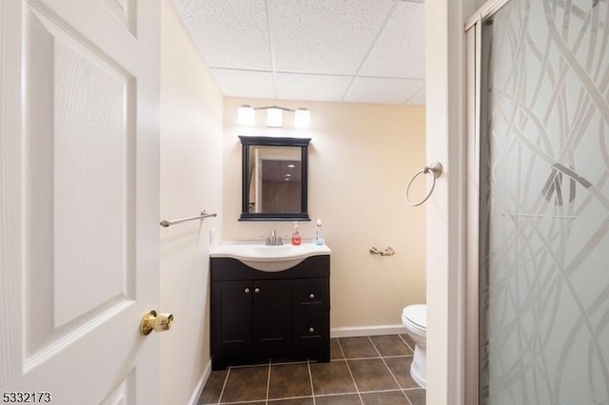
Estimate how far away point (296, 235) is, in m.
2.23
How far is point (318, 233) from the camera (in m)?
2.28
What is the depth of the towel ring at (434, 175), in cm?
94.6
